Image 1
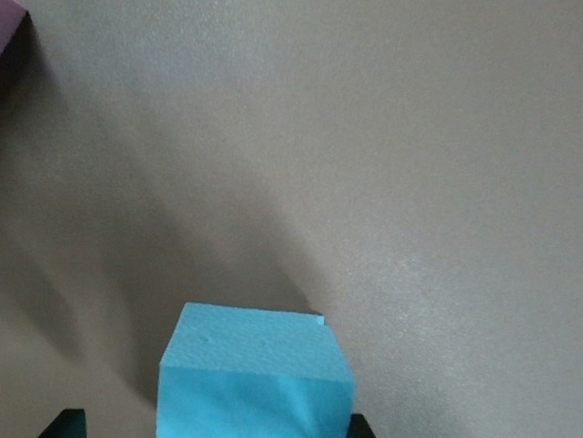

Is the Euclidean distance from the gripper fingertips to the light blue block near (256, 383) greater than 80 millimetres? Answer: no
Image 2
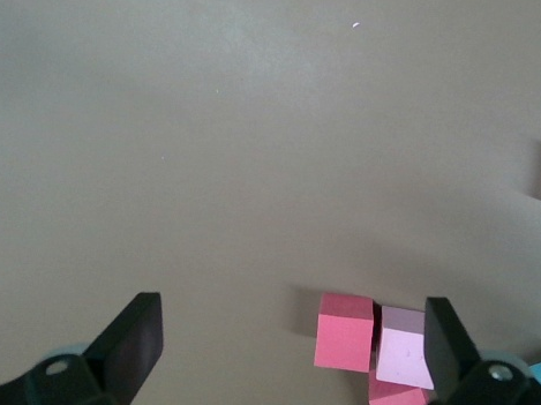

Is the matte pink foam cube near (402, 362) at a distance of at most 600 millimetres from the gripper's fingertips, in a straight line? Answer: yes
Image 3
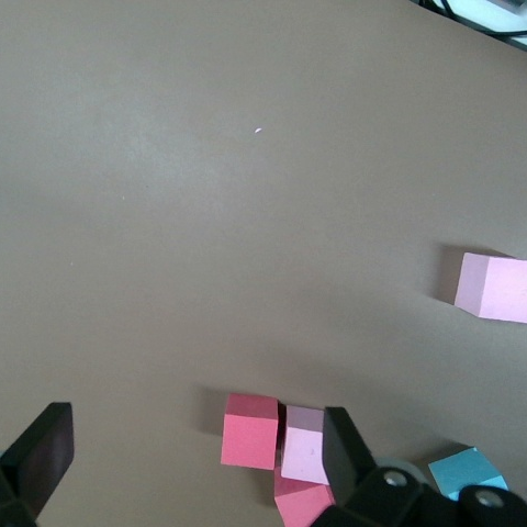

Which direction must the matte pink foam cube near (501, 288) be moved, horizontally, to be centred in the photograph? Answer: left
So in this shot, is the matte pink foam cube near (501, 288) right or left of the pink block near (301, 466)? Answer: right
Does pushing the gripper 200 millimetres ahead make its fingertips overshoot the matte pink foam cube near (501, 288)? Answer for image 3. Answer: no
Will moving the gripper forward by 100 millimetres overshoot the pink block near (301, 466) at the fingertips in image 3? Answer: no
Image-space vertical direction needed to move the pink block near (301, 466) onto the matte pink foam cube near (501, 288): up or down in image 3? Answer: up
